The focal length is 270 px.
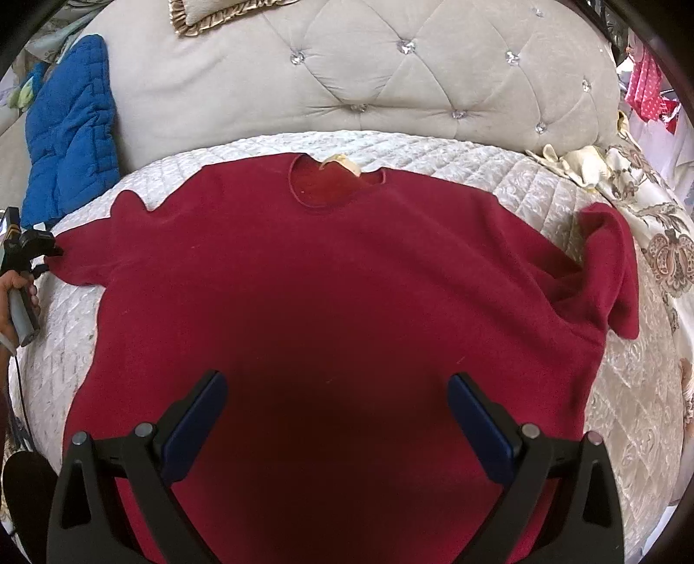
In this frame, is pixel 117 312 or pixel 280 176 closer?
pixel 117 312

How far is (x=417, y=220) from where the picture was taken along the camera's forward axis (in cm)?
17.8

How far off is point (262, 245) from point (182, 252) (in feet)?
0.246

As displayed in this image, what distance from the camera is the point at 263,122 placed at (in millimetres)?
363

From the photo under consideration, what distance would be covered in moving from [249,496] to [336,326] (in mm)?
105

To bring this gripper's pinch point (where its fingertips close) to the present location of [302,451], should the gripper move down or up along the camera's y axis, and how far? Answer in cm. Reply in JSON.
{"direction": "down", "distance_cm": 3.8}

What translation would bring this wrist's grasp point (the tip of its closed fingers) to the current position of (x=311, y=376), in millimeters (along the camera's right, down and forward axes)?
(-14, 5, 5)

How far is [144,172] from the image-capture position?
0.391 m

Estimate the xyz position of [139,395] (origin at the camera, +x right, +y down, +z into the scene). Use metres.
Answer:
(-0.127, 0.064, 0.128)

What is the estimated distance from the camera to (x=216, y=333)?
153 millimetres

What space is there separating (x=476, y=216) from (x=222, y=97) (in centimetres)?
44.0

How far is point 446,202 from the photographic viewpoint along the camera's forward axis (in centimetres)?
20.2

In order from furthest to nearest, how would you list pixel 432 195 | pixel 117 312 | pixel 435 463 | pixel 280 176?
pixel 280 176 → pixel 432 195 → pixel 117 312 → pixel 435 463

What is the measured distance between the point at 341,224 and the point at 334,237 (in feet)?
0.044

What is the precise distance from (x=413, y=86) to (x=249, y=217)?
0.301 meters

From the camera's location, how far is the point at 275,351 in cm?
14.4

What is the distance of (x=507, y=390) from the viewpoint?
11.5cm

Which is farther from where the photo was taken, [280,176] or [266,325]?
[280,176]

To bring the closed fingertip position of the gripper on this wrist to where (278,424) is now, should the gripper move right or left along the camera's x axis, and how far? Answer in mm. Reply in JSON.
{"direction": "left", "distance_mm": 30}

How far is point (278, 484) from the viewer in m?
0.101

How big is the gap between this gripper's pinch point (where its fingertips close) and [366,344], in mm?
23

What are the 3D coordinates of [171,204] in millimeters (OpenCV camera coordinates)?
(-185, -103, 247)

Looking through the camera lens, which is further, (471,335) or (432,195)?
(432,195)

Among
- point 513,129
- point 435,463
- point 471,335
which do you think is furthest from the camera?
point 513,129

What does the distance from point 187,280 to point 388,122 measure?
1.189 ft

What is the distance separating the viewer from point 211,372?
10.0cm

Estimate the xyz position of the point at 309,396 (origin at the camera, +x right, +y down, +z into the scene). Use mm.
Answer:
(-13, 51, 128)
